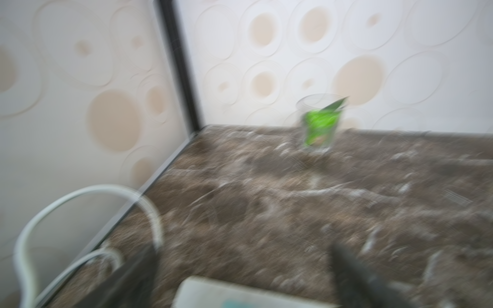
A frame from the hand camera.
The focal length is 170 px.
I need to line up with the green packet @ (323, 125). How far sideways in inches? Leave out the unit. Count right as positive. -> 5.8
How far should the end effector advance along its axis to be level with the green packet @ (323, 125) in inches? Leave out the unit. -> 9.7
